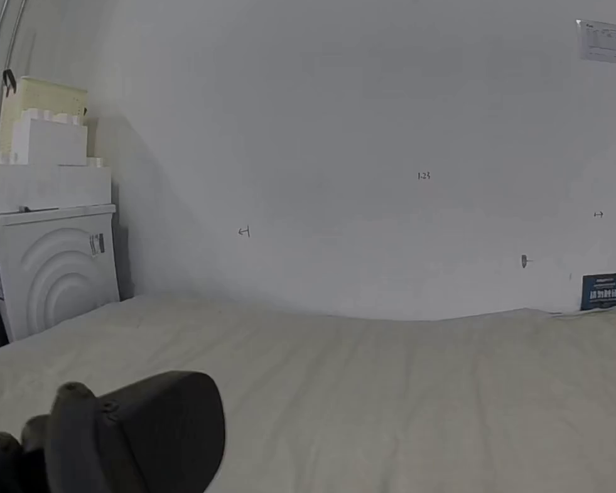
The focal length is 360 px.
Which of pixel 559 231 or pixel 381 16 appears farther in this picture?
pixel 381 16

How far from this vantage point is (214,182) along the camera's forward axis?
1.324 meters

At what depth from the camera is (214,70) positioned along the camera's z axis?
1.265 m

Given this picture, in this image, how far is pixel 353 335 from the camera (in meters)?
0.993

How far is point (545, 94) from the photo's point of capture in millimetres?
883

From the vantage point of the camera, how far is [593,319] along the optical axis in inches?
31.96

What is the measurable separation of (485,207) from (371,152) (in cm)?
41.1

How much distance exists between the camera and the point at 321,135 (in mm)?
1157

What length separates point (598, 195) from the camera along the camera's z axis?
87.4 centimetres

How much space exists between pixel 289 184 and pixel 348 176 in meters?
0.212

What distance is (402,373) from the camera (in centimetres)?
74.2

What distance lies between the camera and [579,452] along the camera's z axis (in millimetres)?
376

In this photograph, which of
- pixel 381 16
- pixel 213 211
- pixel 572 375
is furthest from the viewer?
pixel 213 211

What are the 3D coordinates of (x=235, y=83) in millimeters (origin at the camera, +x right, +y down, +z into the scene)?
(-301, -586, 1241)

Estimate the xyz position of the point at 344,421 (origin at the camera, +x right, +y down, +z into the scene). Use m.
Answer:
(0.047, 0.312, 0.597)

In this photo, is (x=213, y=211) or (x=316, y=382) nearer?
(x=316, y=382)

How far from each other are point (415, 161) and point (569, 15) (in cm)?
78.2

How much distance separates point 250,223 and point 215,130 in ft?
1.225

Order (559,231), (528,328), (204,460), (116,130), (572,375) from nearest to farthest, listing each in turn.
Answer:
(204,460) → (572,375) → (528,328) → (559,231) → (116,130)

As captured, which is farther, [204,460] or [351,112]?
[351,112]

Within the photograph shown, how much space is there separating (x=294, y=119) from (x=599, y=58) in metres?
1.106

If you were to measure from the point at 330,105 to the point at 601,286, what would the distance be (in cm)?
113.1

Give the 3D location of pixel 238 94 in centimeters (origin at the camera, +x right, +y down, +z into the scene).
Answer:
(-28.0, -54.0, 124.1)
